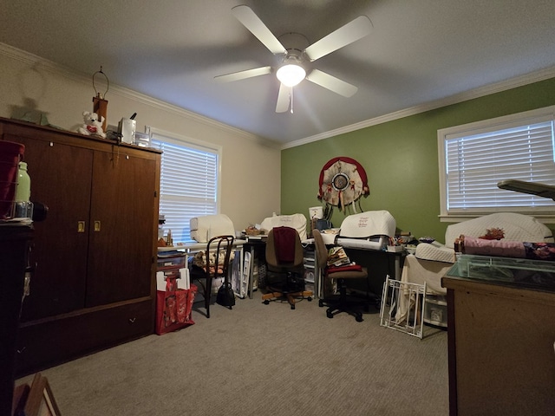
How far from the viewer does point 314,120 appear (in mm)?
3732

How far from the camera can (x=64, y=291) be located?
6.23 feet

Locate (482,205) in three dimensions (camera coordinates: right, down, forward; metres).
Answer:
(2.38, -0.03, 2.83)

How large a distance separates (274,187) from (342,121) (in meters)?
1.78

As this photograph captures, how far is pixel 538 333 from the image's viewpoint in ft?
2.15

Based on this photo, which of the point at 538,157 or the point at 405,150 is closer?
the point at 538,157

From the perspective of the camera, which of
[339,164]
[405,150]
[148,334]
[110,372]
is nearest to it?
[110,372]

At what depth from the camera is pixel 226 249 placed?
3.08 m

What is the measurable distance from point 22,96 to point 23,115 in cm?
28

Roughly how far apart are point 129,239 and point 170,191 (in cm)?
128

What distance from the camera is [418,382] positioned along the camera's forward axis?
1.65m

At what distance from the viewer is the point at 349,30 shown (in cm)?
158

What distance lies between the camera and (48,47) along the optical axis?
2186 millimetres

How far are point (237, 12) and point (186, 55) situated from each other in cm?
104

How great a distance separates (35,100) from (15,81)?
0.18m

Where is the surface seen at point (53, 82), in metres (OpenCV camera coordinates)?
(-2.24, -1.25, 2.44)

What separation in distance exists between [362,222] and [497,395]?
257 cm

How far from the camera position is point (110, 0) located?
67.9 inches

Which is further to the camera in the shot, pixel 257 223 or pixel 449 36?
pixel 257 223

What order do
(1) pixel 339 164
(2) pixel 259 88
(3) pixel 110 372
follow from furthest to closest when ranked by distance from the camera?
(1) pixel 339 164 → (2) pixel 259 88 → (3) pixel 110 372

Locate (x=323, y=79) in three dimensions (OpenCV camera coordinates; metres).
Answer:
(0.41, -1.16, 2.19)

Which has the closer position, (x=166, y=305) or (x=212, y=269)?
(x=166, y=305)

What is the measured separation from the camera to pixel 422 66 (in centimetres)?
242
